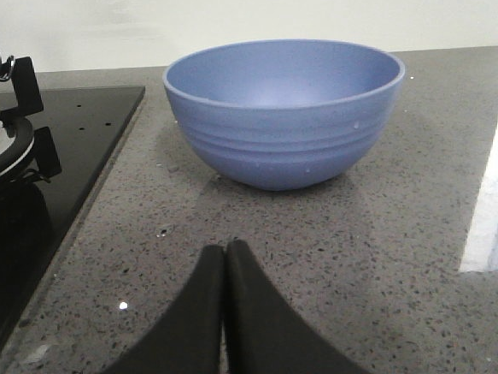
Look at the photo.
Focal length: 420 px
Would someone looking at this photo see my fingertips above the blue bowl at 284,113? Nope
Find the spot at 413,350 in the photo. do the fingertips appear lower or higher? Higher
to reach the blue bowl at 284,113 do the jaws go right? Yep
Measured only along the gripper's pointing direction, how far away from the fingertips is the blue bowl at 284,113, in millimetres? 98
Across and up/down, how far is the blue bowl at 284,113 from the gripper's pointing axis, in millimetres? 28 right / 21 up
